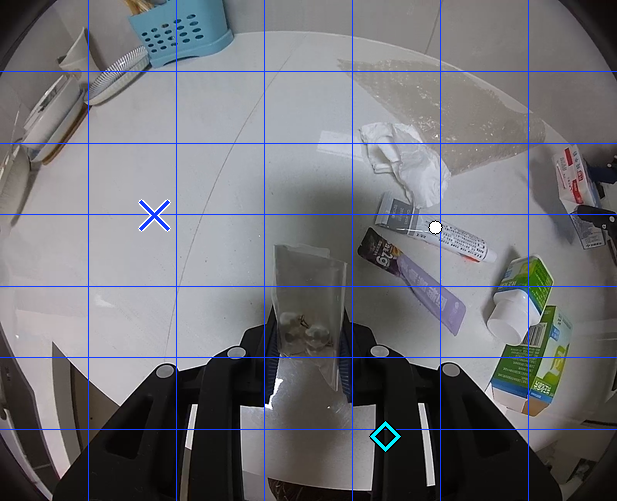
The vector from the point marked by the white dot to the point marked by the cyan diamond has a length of six inches.
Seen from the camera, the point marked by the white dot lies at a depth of six inches.
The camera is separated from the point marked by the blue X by seven inches.
